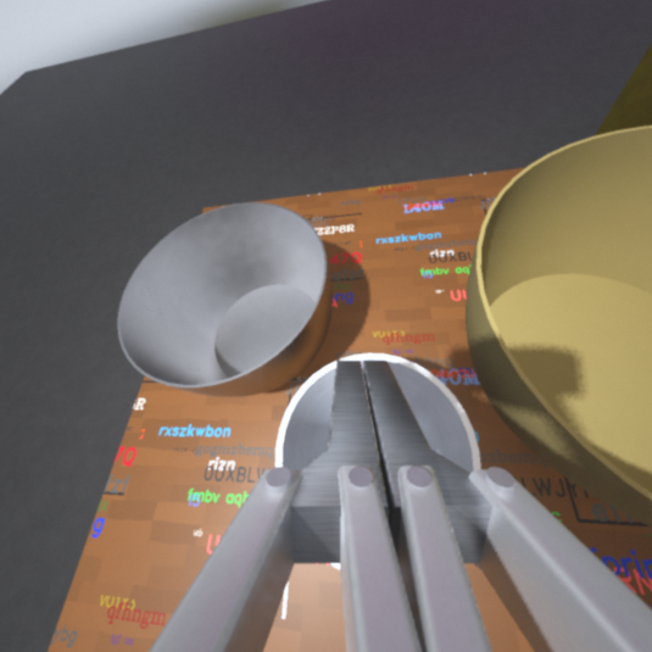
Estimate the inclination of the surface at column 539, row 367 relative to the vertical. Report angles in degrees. 90
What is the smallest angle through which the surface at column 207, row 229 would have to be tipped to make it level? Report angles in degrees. 87
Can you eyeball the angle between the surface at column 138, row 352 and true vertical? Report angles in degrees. 2
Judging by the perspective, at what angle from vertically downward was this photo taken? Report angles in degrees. 29
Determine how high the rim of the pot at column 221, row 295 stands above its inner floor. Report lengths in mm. 84
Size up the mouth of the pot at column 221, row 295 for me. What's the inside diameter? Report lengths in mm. 145
